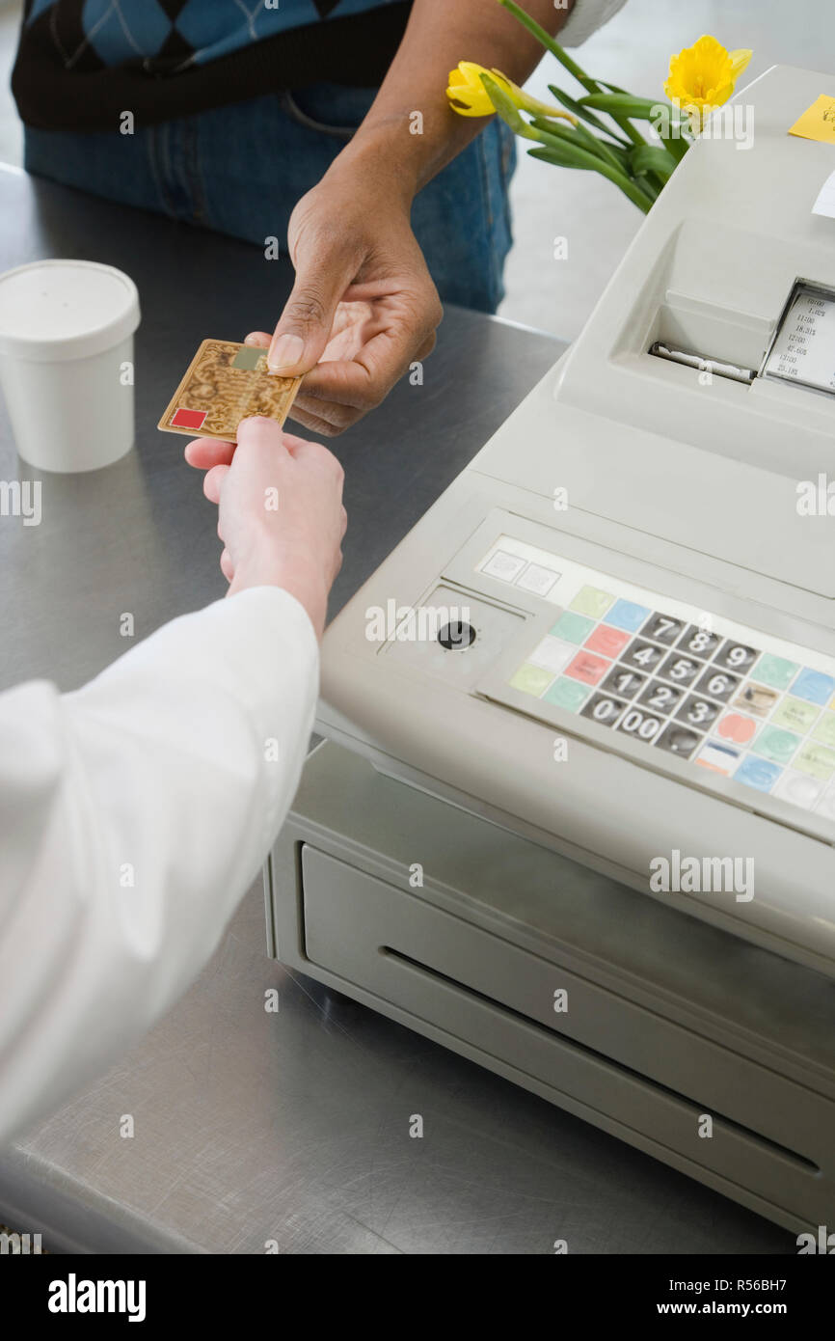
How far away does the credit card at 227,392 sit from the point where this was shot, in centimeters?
Somewhere near 99.1 centimeters.
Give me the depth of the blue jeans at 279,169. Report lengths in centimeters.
Looks like 133.2 centimeters.
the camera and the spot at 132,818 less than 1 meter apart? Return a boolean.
True
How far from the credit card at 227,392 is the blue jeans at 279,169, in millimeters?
Around 401 millimeters.
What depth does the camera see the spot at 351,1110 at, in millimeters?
Looks like 953 millimeters.
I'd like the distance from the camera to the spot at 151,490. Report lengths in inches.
Depth: 47.6 inches.
